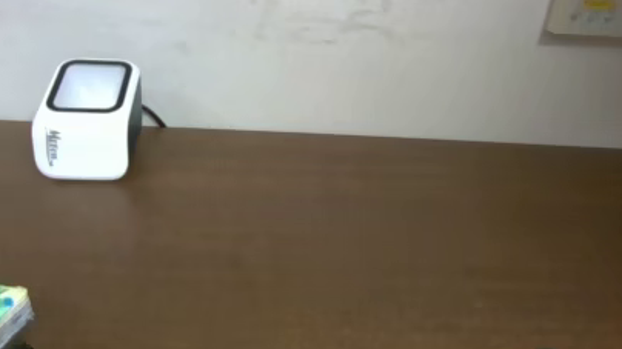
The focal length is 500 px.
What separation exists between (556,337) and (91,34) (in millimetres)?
546

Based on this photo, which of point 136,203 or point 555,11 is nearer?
point 136,203

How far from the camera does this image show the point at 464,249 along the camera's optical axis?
1.435ft

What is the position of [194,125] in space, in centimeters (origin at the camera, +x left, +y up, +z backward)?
(14.7, 6.2, -62.3)

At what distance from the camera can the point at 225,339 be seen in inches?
12.57

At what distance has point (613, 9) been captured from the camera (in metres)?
0.572

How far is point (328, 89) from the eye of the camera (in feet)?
2.006

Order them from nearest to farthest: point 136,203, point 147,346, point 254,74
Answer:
point 147,346, point 136,203, point 254,74

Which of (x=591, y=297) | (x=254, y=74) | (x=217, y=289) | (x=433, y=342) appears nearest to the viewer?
(x=433, y=342)

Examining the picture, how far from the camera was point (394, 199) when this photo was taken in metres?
0.507

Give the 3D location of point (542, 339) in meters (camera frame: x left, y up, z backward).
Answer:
(-0.159, -0.114, -0.350)

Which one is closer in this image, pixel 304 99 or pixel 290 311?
pixel 290 311

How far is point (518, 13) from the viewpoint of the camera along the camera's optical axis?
579mm

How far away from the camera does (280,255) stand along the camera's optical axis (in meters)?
0.405

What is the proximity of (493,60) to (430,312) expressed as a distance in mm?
361

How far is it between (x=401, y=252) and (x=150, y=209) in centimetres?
22.7

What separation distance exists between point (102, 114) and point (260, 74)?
199 mm

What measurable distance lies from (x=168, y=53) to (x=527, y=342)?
1.533ft

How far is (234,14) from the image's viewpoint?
0.563 m

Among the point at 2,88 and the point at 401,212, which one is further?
the point at 2,88

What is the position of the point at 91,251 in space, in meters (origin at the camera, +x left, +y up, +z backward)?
(0.175, -0.061, -0.386)

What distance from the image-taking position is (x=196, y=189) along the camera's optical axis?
48.8 cm

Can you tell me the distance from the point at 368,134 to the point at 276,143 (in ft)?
0.401
